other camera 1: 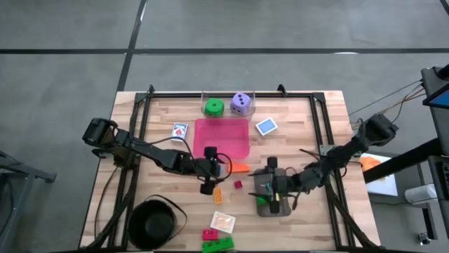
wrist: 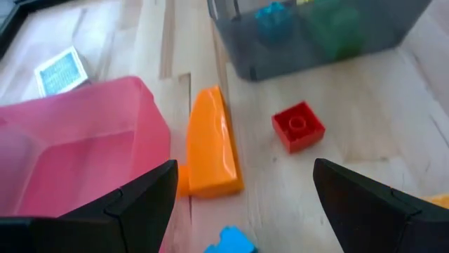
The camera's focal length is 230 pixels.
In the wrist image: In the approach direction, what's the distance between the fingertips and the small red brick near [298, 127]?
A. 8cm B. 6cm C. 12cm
A
